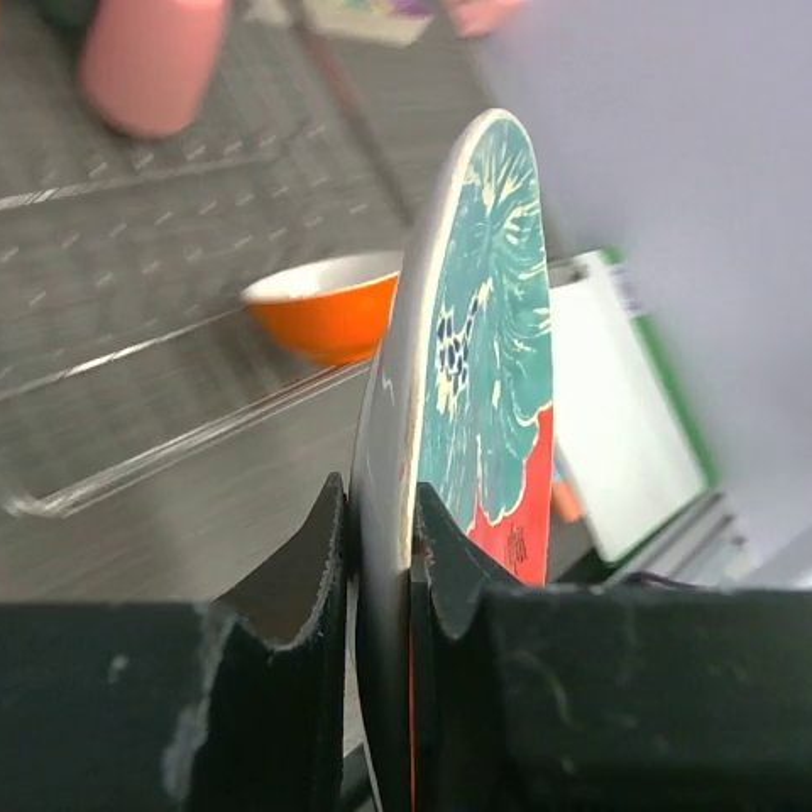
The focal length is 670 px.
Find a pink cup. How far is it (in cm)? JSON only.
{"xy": [151, 51], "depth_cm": 39.2}
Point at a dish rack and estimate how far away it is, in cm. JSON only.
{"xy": [65, 263], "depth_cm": 42.6}
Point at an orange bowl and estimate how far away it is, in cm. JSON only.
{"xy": [323, 308], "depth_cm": 39.4}
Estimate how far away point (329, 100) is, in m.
0.611
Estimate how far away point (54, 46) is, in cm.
46.6
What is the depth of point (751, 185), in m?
0.686
